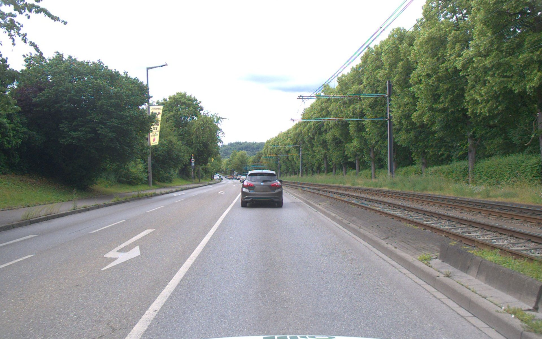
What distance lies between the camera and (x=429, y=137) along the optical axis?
3585 cm

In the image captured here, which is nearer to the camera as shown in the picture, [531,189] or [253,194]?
[253,194]

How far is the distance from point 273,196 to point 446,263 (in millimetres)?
11982

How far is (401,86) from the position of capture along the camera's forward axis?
36367 mm

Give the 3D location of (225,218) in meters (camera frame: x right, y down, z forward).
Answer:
(-1.56, 1.53, 14.24)

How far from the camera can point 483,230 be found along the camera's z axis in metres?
11.4

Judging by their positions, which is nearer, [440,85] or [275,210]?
[275,210]

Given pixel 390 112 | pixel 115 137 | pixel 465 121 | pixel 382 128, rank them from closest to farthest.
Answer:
1. pixel 115 137
2. pixel 465 121
3. pixel 390 112
4. pixel 382 128

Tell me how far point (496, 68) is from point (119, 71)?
21.3m

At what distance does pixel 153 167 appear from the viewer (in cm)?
4701

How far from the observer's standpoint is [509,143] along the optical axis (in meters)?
26.8

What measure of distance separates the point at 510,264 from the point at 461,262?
2.86 feet

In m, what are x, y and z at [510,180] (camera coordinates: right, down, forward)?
(12.74, 0.72, 24.66)

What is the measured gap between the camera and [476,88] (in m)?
24.3

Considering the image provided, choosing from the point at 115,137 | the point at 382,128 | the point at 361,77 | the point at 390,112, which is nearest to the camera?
the point at 115,137

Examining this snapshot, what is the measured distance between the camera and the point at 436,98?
29.5 metres

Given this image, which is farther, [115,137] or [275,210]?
[115,137]

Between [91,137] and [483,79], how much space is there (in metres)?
21.5

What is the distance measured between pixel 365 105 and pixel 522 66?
2458 cm

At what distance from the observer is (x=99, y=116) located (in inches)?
1007

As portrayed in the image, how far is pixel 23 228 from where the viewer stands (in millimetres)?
13645

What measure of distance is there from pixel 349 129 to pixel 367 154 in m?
8.80

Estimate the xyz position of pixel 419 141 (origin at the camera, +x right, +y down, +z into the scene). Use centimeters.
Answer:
(1187, -201, 3754)
